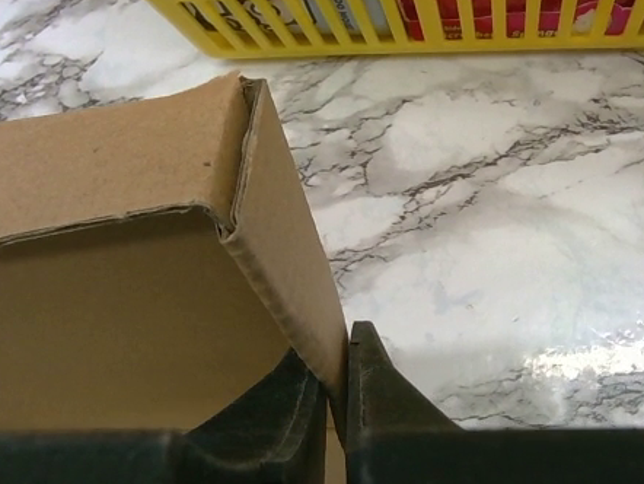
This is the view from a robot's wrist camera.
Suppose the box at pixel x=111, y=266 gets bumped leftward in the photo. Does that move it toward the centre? no
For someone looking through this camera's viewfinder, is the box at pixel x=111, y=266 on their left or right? left
